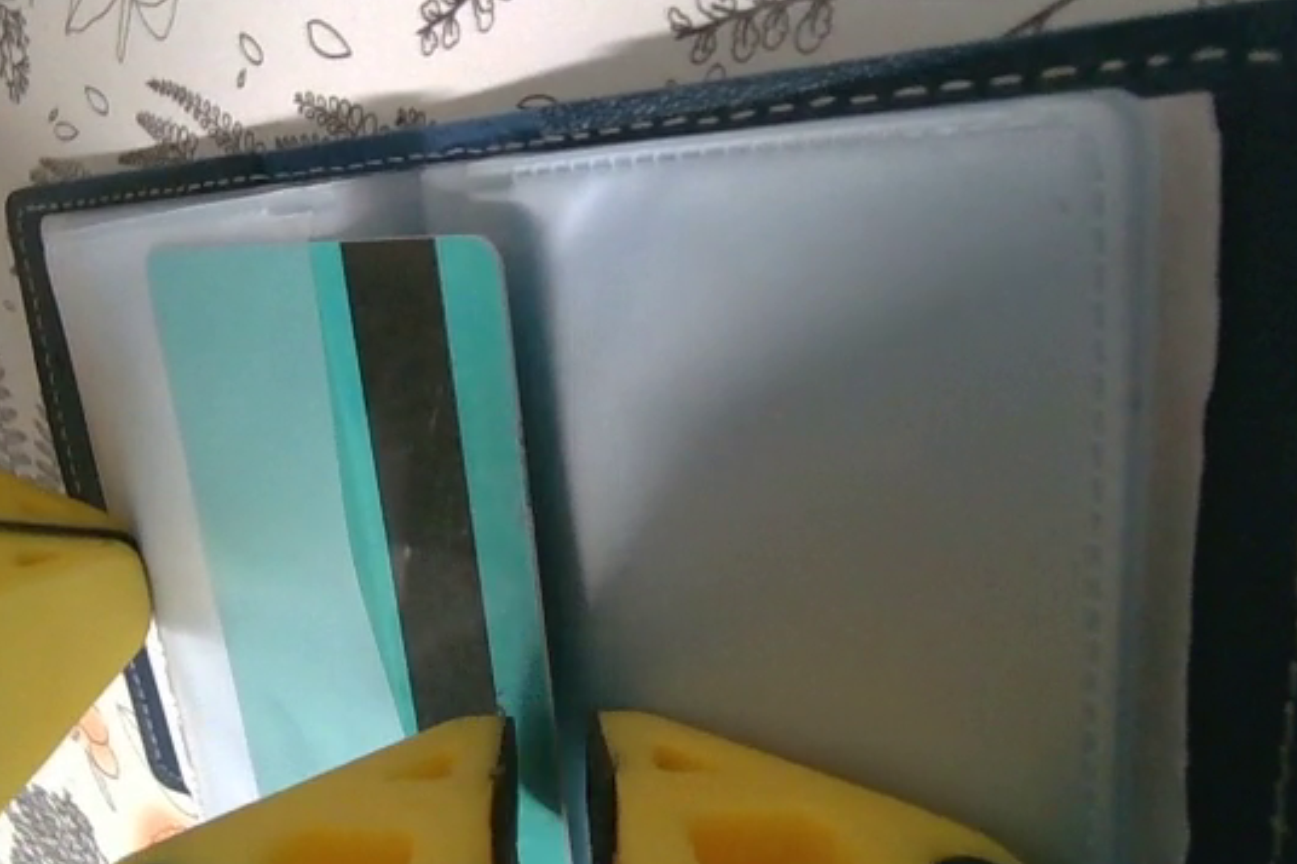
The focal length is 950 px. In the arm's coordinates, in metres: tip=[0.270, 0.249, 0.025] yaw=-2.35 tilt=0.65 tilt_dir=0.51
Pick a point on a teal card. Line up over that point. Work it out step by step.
Teal card: at (281, 470)
Where the gripper would land: (574, 737)
Gap right in the image: about -0.044 m
Gap up in the image: about 0.019 m
Image right, in the arm's axes = (cos(yaw), sin(yaw)) = (cos(-2.35), sin(-2.35)) = (-0.703, -0.711)
Image up, in the arm's axes = (-sin(yaw), cos(yaw)) = (0.711, -0.703)
Move = gap right * image right + gap up * image up = -0.044 * (-0.703, -0.711) + 0.019 * (0.711, -0.703) = (0.044, 0.018) m
Goal = tip + move = (0.270, 0.249) + (0.044, 0.018) = (0.314, 0.267) m
Distance to move = sqrt(0.044^2 + 0.018^2) = 0.048 m
Already lined up (within 0.02 m)? 0.048 >= 0.02, so no
